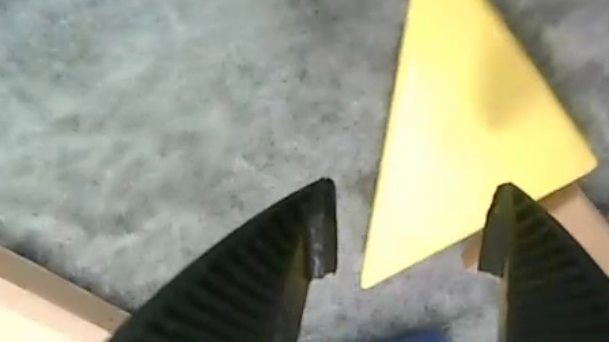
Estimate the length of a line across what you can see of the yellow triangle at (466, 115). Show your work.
True size ≈ 4.6 cm
Endpoints: (392, 103), (581, 135)
Apparent size = √((581 - 392)² + (135 - 103)²) = 192 px
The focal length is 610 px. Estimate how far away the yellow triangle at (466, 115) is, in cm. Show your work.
Depth = focal length · true size / apparent size = 610 · 4.6 / 192 = 14.6 cm
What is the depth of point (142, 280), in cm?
17.3
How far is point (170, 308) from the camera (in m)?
0.087
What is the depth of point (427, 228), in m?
0.159
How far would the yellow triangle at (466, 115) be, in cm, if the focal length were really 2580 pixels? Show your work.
Depth = focal length · true size / apparent size = 2580 · 4.6 / 192 = 61.8 cm
